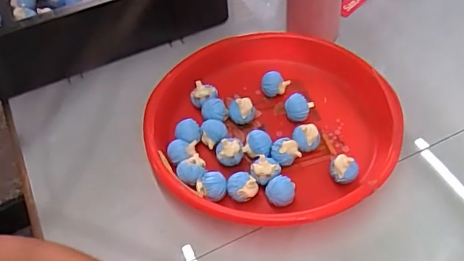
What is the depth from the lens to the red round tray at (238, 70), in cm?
49.4
